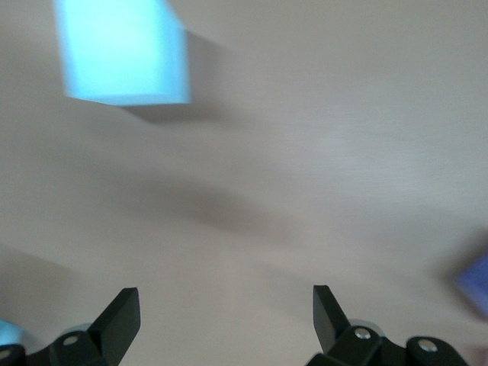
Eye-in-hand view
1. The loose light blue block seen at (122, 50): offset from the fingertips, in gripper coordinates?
Left: 6.6 centimeters; up: 14.0 centimeters; forward: 3.5 centimeters.
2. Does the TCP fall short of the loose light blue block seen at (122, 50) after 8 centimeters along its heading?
No.
